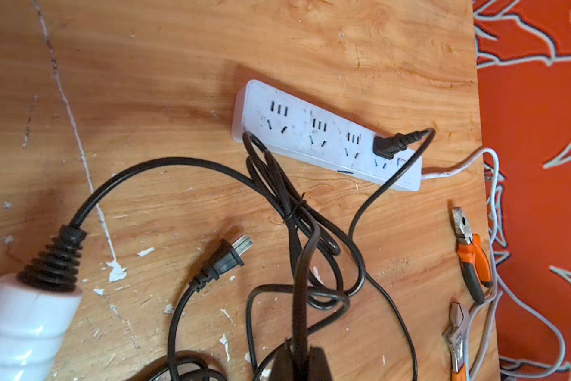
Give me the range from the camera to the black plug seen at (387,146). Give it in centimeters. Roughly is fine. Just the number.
29
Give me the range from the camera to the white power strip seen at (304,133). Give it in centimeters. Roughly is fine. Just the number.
25
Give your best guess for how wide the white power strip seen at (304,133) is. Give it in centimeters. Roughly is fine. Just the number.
5
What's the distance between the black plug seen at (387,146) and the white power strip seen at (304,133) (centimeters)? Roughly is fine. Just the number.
9
